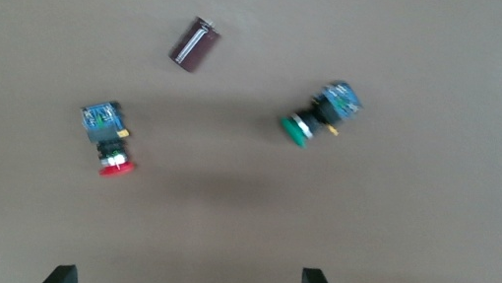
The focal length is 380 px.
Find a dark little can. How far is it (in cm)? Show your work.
Position in the image: (201, 36)
Opposite edges: (179, 65), (211, 23)
Span in pixels = sqrt((211 - 179)^2 + (65 - 23)^2) = 53 px
True span: about 5.4 cm
Depth = focal length * true span / span in pixels = 380 * 5.4 / 53 = 38.7 cm
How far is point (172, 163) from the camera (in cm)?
44.1
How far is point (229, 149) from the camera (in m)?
0.435
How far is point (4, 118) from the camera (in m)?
0.437
